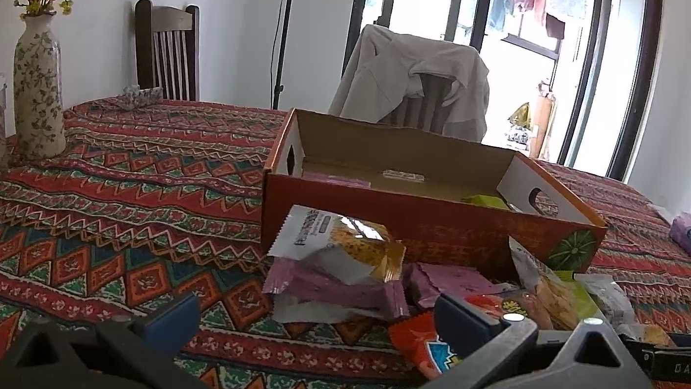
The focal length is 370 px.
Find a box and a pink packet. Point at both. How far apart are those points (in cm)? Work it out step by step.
Box: pixel (407, 181), depth ≈ 48.8 cm
Pink packet: pixel (295, 278), depth ≈ 21.6 cm
Gap across the image ≈ 15.4 cm
Depth gap = 48.8 - 21.6 = 27.2 cm
Distance = √(gap across the image² + depth gap²) = √(15.4² + 27.2²) = 31.3 cm
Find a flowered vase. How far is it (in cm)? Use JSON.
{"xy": [36, 63], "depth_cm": 32.8}
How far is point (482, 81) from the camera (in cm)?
115.4
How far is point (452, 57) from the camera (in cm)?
116.0
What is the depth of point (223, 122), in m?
0.608
